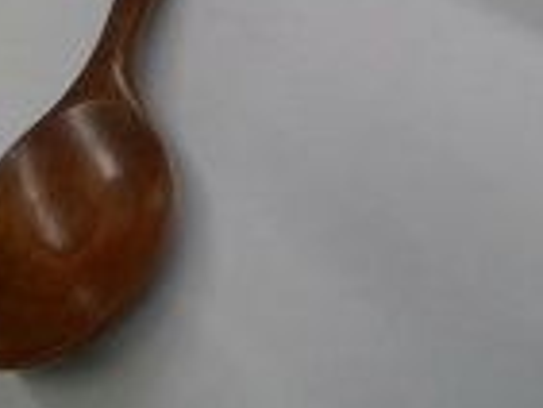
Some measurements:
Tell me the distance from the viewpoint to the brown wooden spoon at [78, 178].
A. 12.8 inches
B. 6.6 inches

B. 6.6 inches

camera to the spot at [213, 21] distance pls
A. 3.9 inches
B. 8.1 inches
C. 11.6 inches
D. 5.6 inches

B. 8.1 inches

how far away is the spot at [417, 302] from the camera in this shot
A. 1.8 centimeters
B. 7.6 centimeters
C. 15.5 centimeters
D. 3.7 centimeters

C. 15.5 centimeters

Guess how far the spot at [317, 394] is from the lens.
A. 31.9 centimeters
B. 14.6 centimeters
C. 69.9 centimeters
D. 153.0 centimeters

B. 14.6 centimeters

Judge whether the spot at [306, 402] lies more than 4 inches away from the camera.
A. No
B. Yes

B. Yes

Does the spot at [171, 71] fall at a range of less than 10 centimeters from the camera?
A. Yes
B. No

B. No

